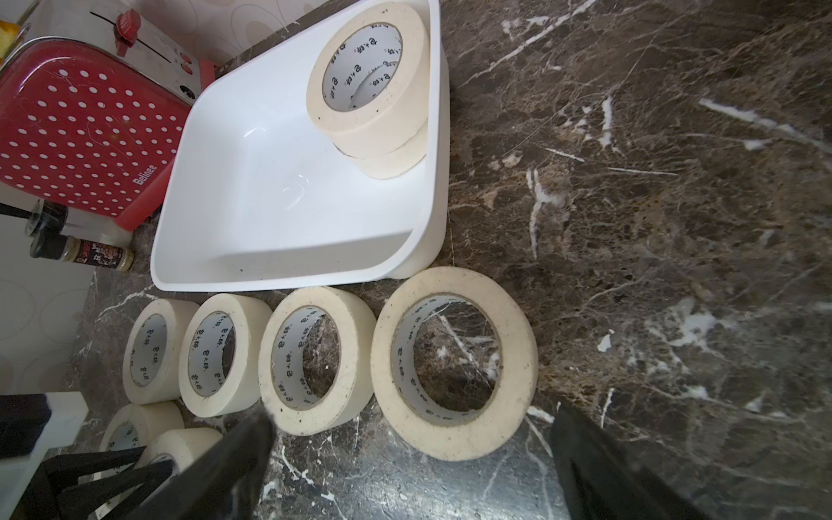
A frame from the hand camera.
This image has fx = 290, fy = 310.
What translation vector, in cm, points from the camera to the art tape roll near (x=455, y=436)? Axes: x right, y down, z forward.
(2.5, 10.4, 18.2)
